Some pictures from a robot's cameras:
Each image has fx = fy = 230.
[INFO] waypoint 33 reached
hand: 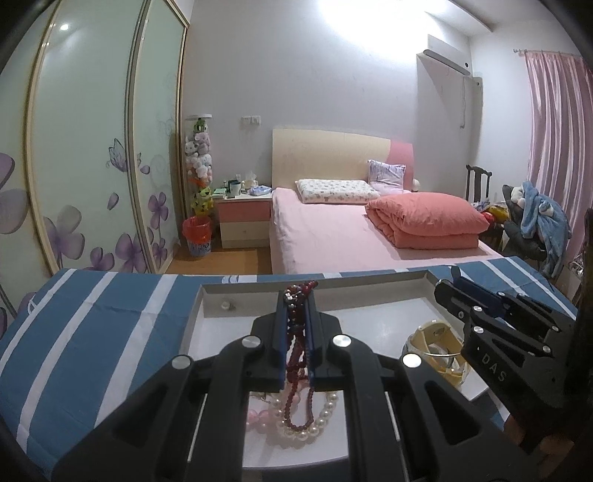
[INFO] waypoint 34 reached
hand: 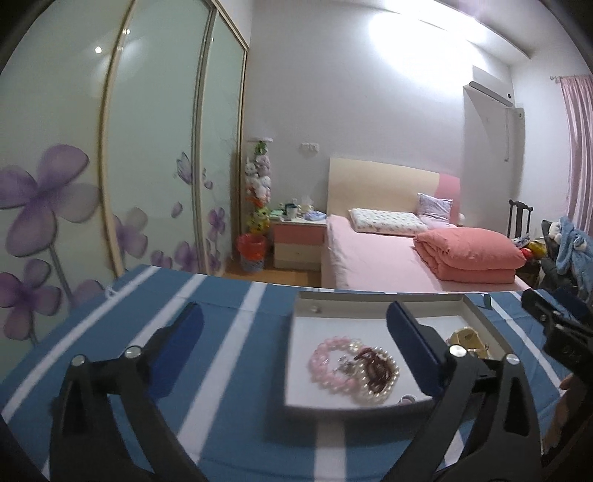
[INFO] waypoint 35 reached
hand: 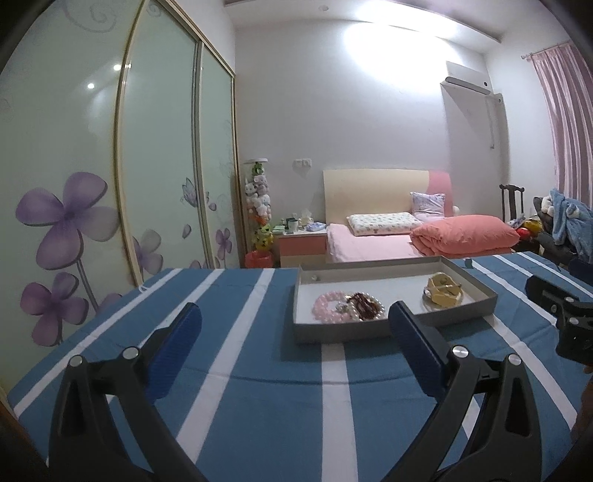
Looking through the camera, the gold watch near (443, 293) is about 0.30 m away.
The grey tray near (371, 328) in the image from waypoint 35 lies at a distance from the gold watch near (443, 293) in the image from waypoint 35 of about 0.14 m.
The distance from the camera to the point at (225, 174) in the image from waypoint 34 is 1.85 m.
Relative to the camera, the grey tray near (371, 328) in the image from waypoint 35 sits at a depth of 0.26 m.
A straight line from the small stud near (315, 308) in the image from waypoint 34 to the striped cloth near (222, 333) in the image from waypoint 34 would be 0.15 m long.
